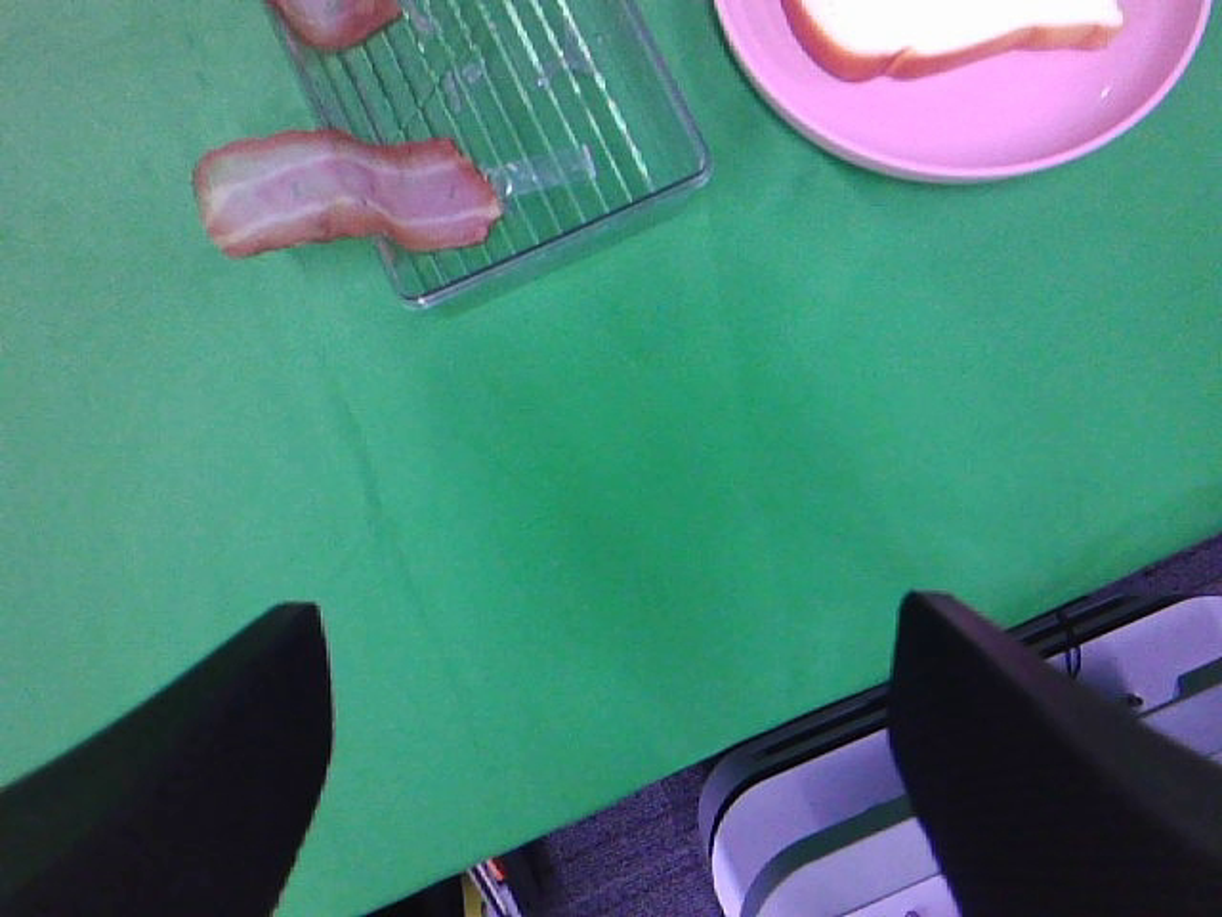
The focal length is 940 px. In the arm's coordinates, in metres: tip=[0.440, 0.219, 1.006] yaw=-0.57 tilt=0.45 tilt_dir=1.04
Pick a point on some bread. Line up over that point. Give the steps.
Bread: pixel (863, 39)
Spot straight below the gripper: (601, 547)
Gap right in the image ~ 0.104 m
Gap up in the image ~ 0.212 m
Image right, in the arm's axes = (cos(yaw), sin(yaw)) = (cos(-0.57), sin(-0.57)) = (0.842, -0.540)
Image up, in the arm's axes = (-sin(yaw), cos(yaw)) = (0.540, 0.842)
Move = gap right * image right + gap up * image up = 0.104 * (0.842, -0.540) + 0.212 * (0.540, 0.842) = (0.202, 0.122) m
Goal = tip + move = (0.440, 0.219) + (0.202, 0.122) = (0.642, 0.341) m
Length of the move = sqrt(0.202**2 + 0.122**2) = 0.236 m
Already lined up (within 0.02 m)? 0.236 >= 0.02, so no
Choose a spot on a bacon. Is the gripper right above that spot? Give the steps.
Bacon: pixel (287, 190)
Spot straight below the gripper: (601, 547)
Gap right in the image ~ -0.116 m
Gap up in the image ~ 0.130 m
Image right, in the arm's axes = (cos(yaw), sin(yaw)) = (cos(-0.57), sin(-0.57)) = (0.842, -0.540)
Image up, in the arm's axes = (-sin(yaw), cos(yaw)) = (0.540, 0.842)
Move = gap right * image right + gap up * image up = -0.116 * (0.842, -0.540) + 0.130 * (0.540, 0.842) = (-0.027, 0.172) m
Goal = tip + move = (0.440, 0.219) + (-0.027, 0.172) = (0.413, 0.391) m
Length of the move = sqrt((-0.027)**2 + 0.172**2) = 0.174 m
Lined up (within 0.02 m)? 0.174 >= 0.02, so no
